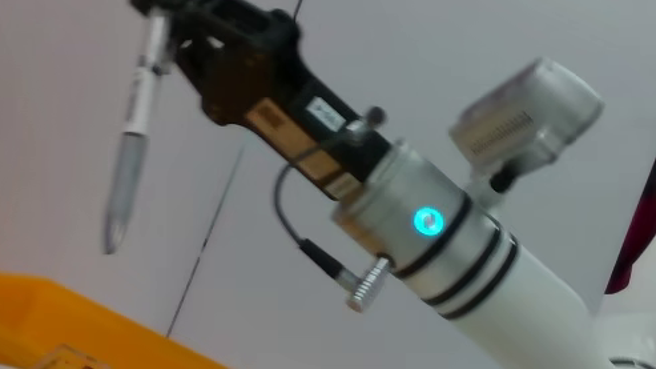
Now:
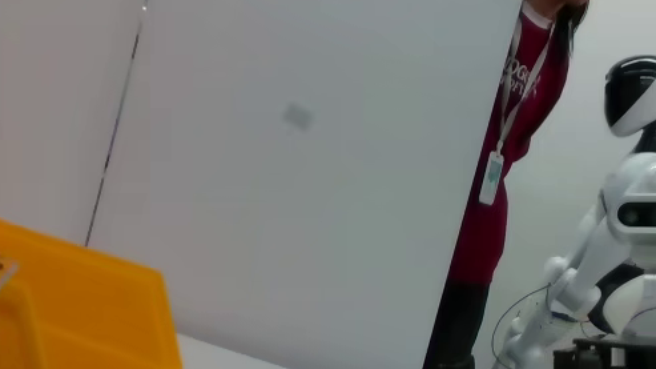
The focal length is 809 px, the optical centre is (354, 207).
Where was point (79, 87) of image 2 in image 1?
[190, 168]
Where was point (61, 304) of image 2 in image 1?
out of view
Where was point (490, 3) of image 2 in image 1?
[632, 125]
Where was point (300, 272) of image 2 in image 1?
out of view
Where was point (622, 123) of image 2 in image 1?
out of view
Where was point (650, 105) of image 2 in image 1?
out of view
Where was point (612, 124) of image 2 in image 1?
out of view
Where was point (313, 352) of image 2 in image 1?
out of view
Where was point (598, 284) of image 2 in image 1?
out of view
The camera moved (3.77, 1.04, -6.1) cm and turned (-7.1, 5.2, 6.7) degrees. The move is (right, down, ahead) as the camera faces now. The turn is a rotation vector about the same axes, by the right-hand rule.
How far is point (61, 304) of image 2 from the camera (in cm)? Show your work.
In image 1: out of view, so can't triangulate
Estimated depth ~ 57.2 cm
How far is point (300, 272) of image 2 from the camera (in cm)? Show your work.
In image 1: out of view, so can't triangulate
Estimated depth ~ 88.9 cm
